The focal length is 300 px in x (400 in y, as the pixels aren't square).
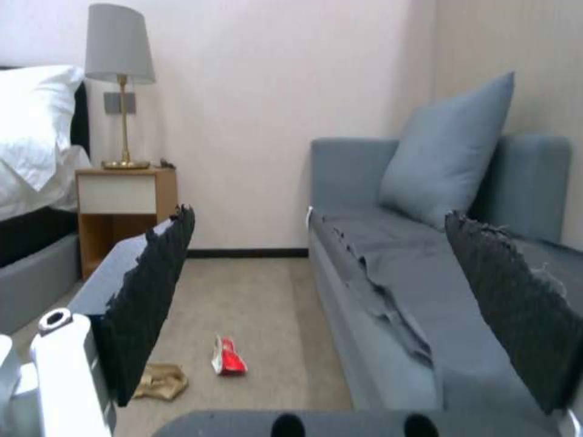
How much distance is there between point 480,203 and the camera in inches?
48.16

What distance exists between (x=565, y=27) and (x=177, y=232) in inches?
57.84

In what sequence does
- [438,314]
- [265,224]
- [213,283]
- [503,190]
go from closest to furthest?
1. [438,314]
2. [503,190]
3. [213,283]
4. [265,224]

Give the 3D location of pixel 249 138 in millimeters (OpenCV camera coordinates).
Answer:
(-264, -378, 1844)

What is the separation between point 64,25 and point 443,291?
2138 millimetres

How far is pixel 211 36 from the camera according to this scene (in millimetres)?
1744

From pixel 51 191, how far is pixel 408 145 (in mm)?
1633

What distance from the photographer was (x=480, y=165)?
1.107 m

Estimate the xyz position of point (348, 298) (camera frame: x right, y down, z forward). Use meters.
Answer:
(0.142, 0.150, 0.756)

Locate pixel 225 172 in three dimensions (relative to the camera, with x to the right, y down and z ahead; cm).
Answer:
(-42.2, -22.4, 185.8)

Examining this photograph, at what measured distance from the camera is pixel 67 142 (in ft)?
4.979

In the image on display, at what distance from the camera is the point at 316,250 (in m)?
1.340

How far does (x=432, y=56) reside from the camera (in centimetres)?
184.3

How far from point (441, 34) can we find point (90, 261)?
2196mm

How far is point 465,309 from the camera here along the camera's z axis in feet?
1.887

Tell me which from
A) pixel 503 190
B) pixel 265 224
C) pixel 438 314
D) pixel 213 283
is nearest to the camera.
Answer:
pixel 438 314

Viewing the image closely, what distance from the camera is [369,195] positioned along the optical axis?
173.2 cm

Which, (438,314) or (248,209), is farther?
(248,209)

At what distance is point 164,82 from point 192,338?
121.5 cm

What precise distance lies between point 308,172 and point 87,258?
127.9cm

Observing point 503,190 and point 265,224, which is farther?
point 265,224

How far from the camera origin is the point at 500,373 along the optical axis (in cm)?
41.6

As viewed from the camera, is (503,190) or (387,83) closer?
(503,190)
